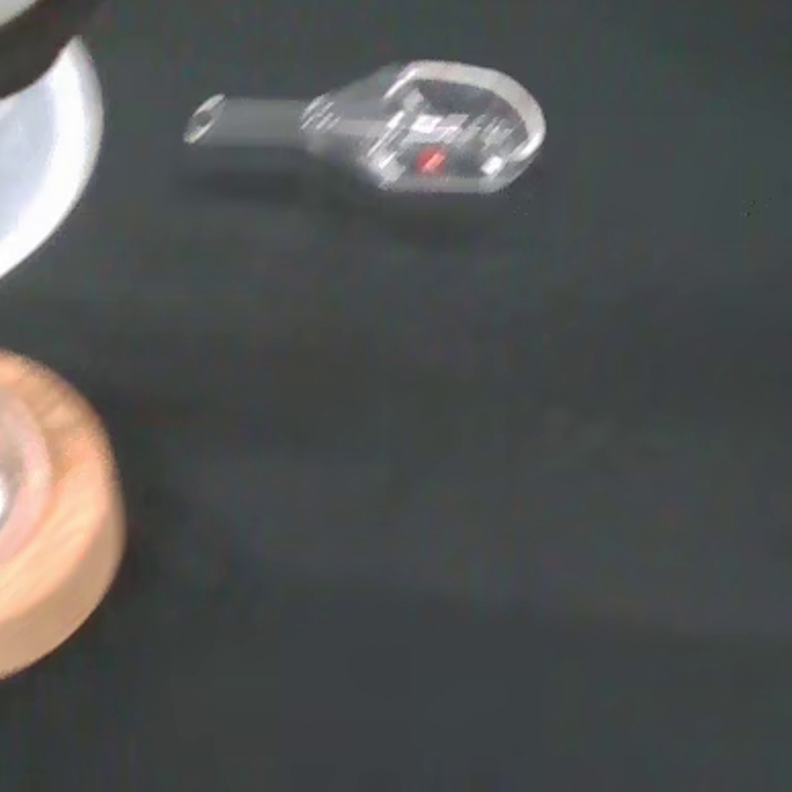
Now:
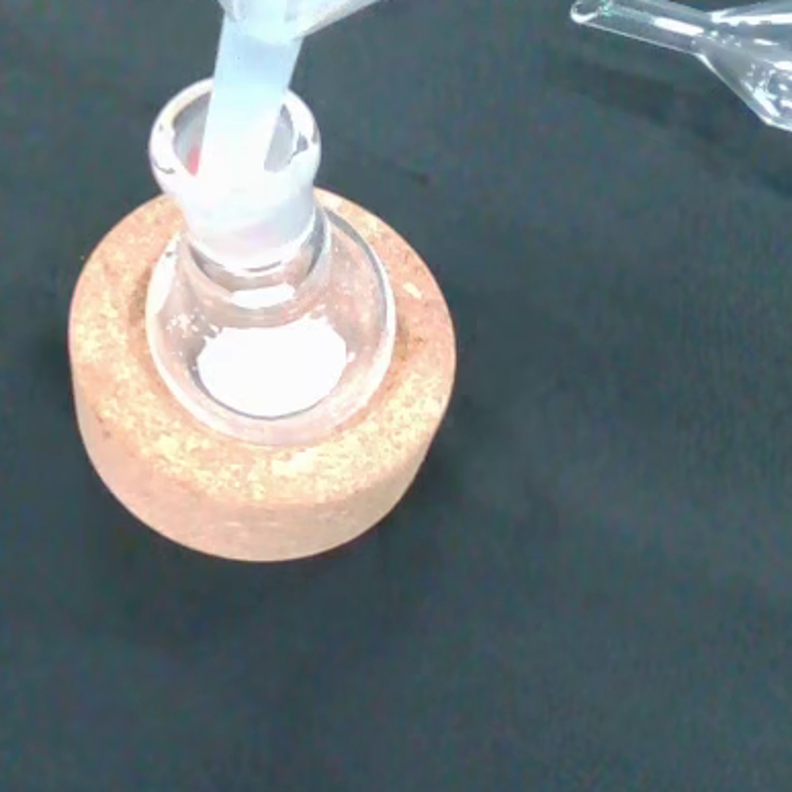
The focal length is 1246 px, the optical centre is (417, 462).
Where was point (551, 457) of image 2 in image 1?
[238, 523]
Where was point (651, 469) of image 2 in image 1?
[330, 510]
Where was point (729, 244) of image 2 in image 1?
[370, 297]
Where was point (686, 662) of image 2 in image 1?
[387, 668]
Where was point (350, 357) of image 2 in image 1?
[7, 491]
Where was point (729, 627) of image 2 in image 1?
[421, 627]
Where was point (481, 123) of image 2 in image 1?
[128, 249]
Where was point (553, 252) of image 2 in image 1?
[212, 344]
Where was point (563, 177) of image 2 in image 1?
[210, 276]
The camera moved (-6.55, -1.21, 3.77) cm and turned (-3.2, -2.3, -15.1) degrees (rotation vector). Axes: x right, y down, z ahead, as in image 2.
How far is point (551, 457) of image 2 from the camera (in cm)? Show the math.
Match in image 1: (238, 523)
Lens distortion: small
With the camera's turn undone = (238, 523) rotated by (3.2, 2.3, 15.1) degrees = (288, 412)
Shift in x = 288 - 551 = -263 px
Pixels from centre = 288 - 417 = -129 px
Depth = (focal length * move right - pixels from centre * move ahead) / shift = (1246 * (-6.55) - (-129) * 3.77) / (-263) = (-8161.3 - (-486.33)) / (-263) = -7674.97 / (-263) = 29.2 cm
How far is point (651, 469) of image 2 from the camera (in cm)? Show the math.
Match in image 1: (330, 510)
Lens distortion: small
With the camera's turn undone = (330, 510) rotated by (3.2, 2.3, 15.1) degrees = (379, 423)
Shift in x = 379 - 651 = -272 px
Pixels from centre = 379 - 417 = -38 px
Depth = (focal length * move right - pixels from centre * move ahead) / shift = (1246 * (-6.55) - (-38) * 3.77) / (-272) = (-8161.3 - (-143.26)) / (-272) = -8018.04 / (-272) = 29.5 cm
